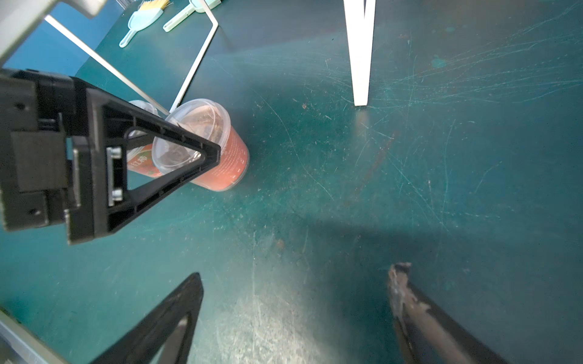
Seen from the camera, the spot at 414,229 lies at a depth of 16.0 cm.
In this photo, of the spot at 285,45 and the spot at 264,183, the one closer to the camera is the spot at 264,183.
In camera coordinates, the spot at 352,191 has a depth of 18.7 cm.
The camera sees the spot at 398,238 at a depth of 16.1 cm.
